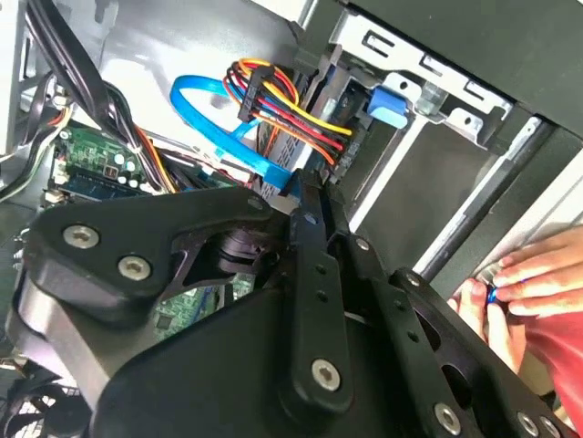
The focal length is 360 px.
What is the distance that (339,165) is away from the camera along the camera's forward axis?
0.158 metres

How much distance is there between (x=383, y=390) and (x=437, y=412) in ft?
0.037

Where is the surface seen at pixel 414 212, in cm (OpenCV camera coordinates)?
(8.0, -0.3, 23.1)

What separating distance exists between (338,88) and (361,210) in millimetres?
59

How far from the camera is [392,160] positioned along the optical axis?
17.0 cm

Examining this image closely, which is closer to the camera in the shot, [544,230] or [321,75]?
[321,75]

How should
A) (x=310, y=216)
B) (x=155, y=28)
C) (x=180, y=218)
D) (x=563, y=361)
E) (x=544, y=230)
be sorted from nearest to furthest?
(x=180, y=218), (x=310, y=216), (x=155, y=28), (x=544, y=230), (x=563, y=361)

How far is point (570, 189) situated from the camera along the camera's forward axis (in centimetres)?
38.5

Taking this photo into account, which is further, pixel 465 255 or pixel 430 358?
pixel 465 255

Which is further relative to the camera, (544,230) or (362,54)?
(544,230)

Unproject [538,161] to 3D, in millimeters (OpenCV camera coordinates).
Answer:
(108, -24, 156)

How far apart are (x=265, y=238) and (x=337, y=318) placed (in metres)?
0.041

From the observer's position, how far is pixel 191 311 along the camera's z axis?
0.394 m

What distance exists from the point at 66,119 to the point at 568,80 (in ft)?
0.988

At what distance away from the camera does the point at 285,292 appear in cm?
8.4

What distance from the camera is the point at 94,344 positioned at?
0.204 feet

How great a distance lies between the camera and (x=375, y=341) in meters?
0.085

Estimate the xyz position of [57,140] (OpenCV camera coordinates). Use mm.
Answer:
(-180, -60, 278)

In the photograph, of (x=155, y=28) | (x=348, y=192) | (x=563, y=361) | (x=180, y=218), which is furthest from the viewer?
(x=563, y=361)

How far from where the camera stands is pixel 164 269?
0.236 feet

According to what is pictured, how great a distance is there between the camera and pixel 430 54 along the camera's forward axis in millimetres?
132

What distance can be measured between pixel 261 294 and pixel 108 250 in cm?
3.4

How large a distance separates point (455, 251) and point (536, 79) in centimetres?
8.2
